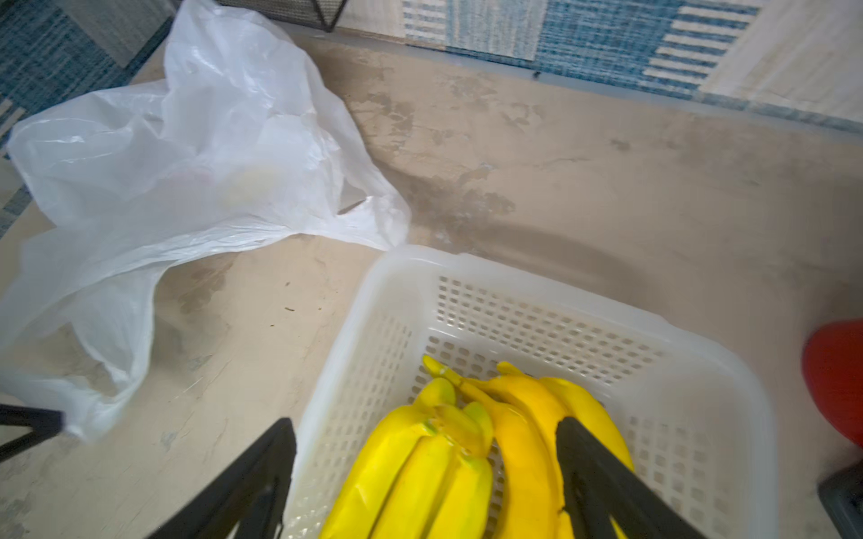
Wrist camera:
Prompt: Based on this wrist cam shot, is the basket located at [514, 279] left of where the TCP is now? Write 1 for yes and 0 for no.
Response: 0

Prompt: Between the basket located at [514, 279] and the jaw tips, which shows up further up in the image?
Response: The basket located at [514, 279] is further up in the image.

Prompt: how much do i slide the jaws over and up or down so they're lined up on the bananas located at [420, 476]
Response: Correction is 0.006 meters left and 0.132 meters down.

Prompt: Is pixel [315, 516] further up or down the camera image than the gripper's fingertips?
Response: In the camera image, pixel [315, 516] appears further down.

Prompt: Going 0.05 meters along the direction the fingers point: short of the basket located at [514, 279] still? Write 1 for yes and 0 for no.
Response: 1

